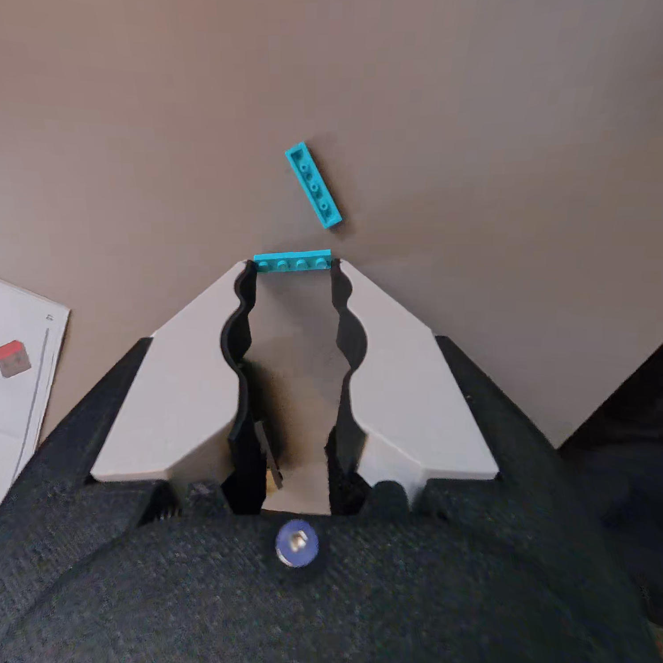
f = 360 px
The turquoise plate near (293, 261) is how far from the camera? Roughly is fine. approx. 14 cm
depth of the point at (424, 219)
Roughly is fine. approx. 15 cm
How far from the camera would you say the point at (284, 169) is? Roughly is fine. approx. 13 cm
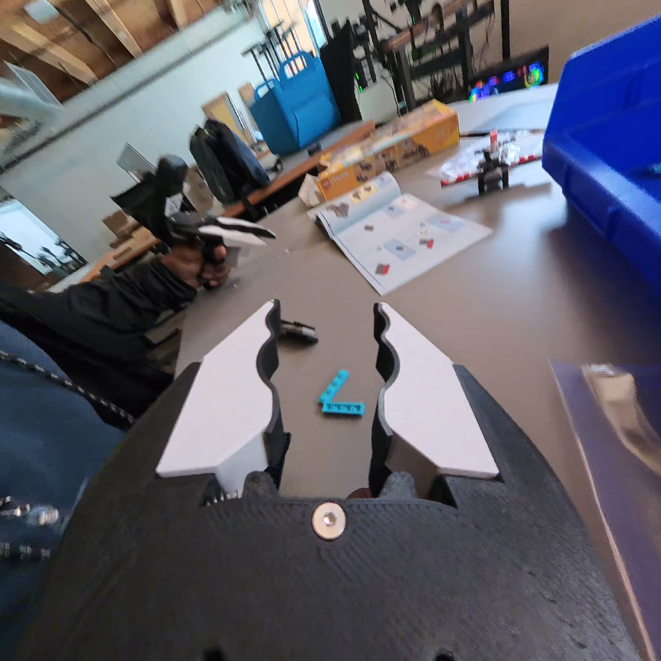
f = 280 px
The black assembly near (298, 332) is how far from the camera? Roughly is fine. approx. 27 cm
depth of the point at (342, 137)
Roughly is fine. approx. 112 cm
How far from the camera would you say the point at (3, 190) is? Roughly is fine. approx. 464 cm
